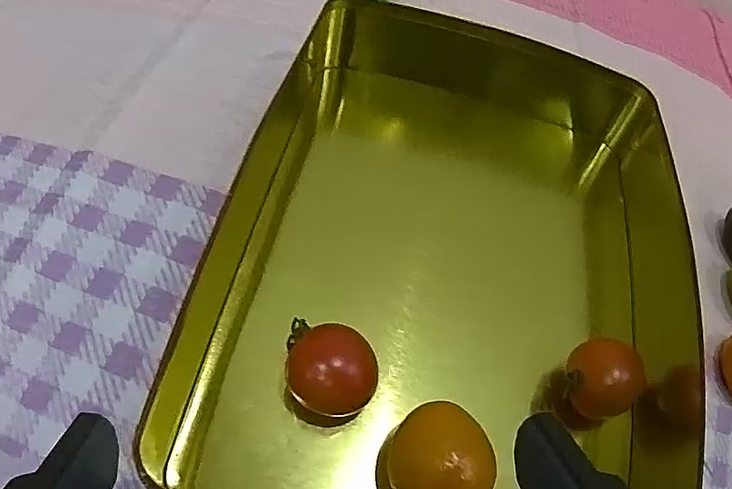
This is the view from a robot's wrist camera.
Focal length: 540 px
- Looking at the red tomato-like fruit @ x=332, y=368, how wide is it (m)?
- 0.030 m.
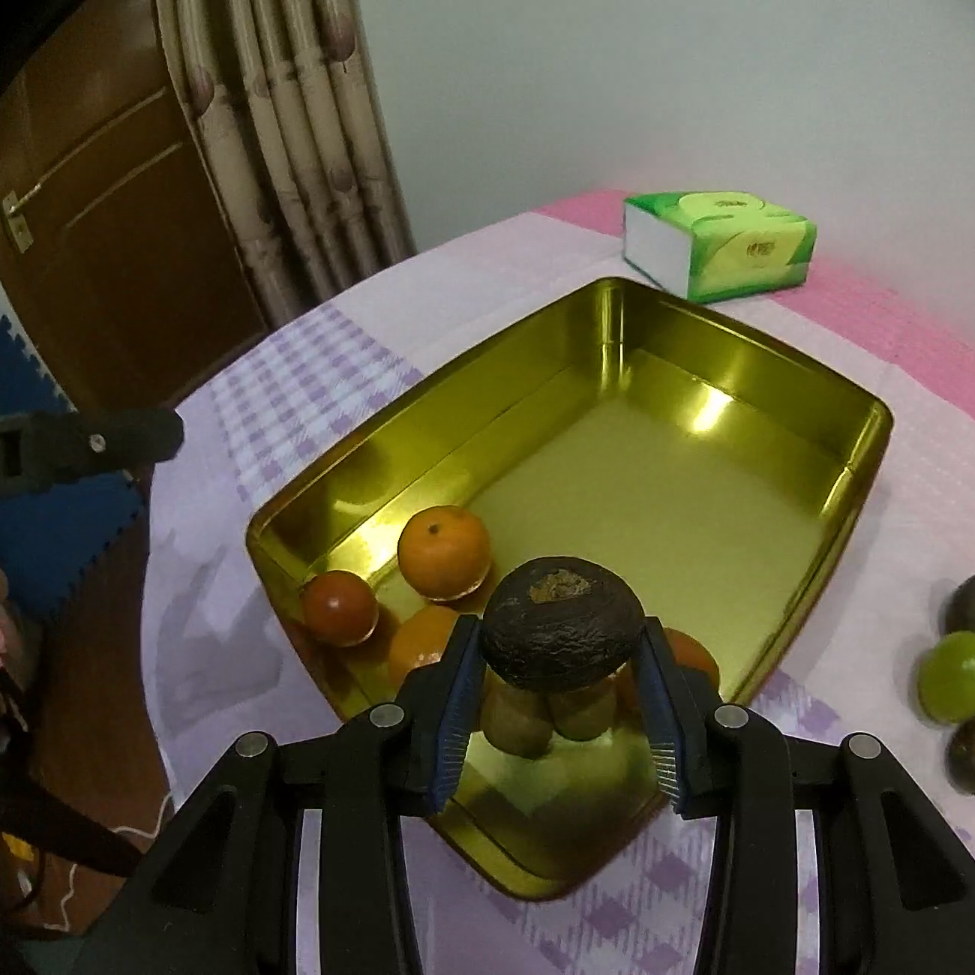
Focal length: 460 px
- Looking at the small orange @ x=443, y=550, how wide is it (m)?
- 0.037 m.
